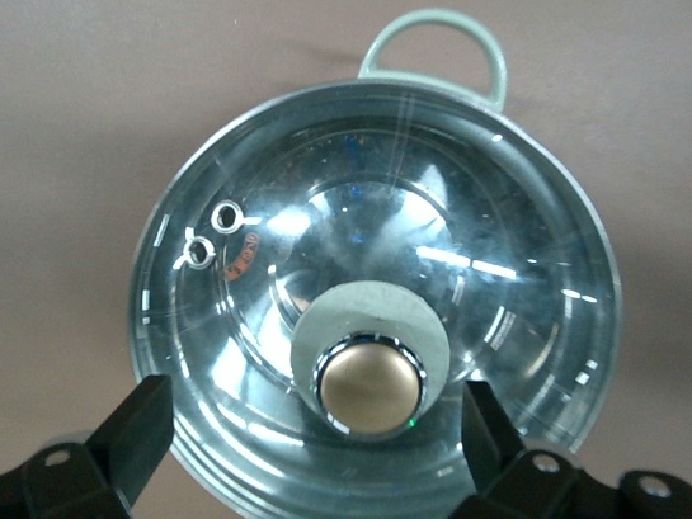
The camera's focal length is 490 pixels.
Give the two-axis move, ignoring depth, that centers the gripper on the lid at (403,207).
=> Just 0.043 m right and 0.058 m up.
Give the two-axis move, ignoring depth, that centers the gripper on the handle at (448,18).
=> Just 0.079 m right and 0.186 m up.
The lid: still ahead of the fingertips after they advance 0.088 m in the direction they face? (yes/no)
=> yes
